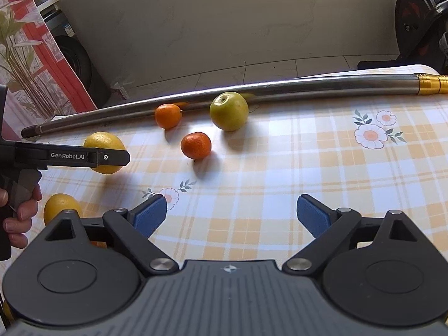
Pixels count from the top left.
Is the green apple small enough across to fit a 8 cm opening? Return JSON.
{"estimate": true}
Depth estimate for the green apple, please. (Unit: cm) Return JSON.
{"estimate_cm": 27.0}
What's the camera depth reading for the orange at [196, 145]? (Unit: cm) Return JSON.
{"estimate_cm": 25.8}
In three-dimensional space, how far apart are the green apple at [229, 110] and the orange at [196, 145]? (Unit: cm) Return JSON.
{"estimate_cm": 5.6}
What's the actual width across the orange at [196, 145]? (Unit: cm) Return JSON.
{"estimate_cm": 3.5}
